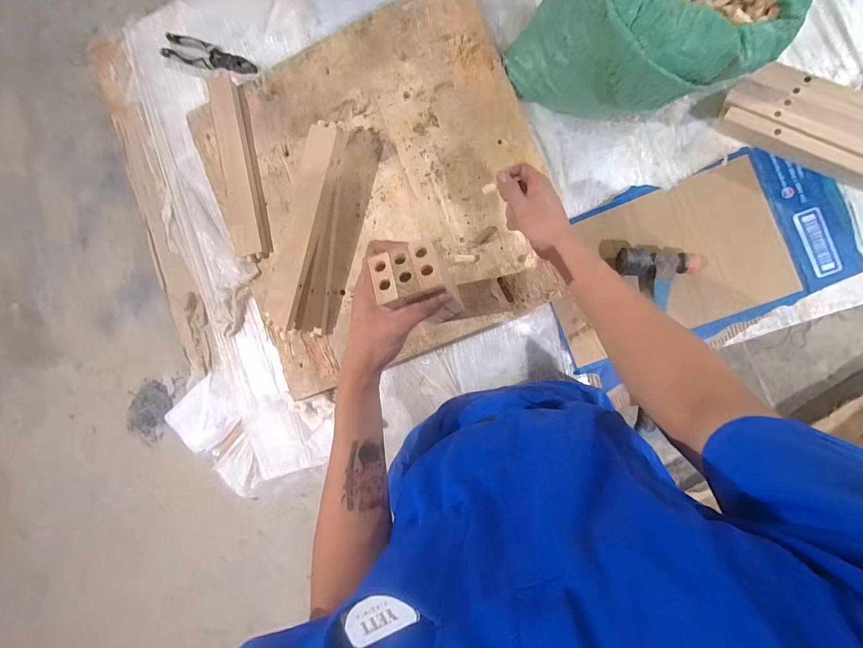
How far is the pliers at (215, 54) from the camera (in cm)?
74.2
